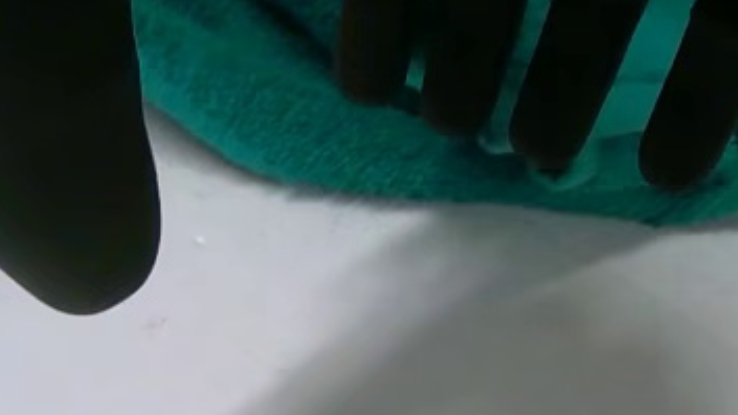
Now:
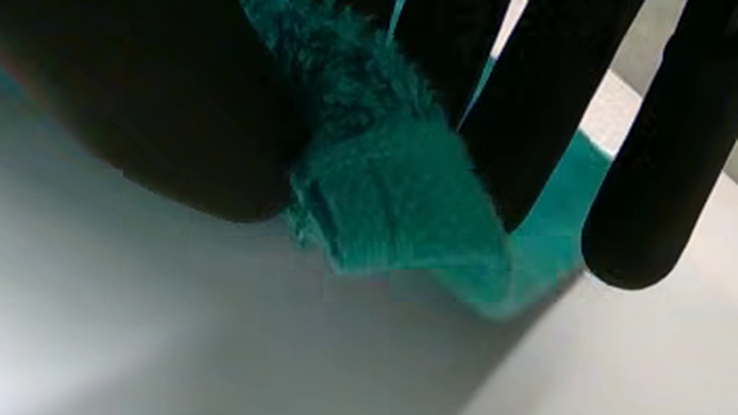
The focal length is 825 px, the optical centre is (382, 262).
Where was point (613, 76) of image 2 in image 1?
out of view
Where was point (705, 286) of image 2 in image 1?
out of view
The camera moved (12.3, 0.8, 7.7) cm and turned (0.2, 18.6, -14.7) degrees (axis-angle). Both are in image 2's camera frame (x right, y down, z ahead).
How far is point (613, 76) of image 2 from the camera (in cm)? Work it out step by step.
Match in image 1: out of view, so can't triangulate
Depth: about 57.9 cm
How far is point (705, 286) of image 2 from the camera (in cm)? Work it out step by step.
Match in image 1: out of view, so can't triangulate
Depth: about 41.0 cm
